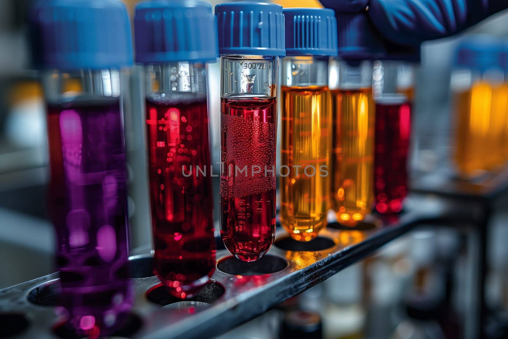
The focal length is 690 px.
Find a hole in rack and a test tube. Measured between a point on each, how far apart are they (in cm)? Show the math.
Hole in rack: at (201, 297), depth ≈ 24.9 cm
Test tube: at (306, 120), depth ≈ 27.2 cm
Offset in the image plane ≈ 7.6 cm
Depth offset = 27.2 − 24.9 = 2.3 cm
Total distance = √(offset in the image plane² + depth offset²) = √(7.6² + 2.3²) = 7.9 cm
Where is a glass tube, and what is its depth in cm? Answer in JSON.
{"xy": [179, 175], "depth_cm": 23.5}
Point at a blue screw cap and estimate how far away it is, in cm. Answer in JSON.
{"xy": [310, 31], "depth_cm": 26.2}
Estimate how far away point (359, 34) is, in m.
0.29
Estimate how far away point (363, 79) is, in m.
0.30
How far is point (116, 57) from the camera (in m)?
0.21
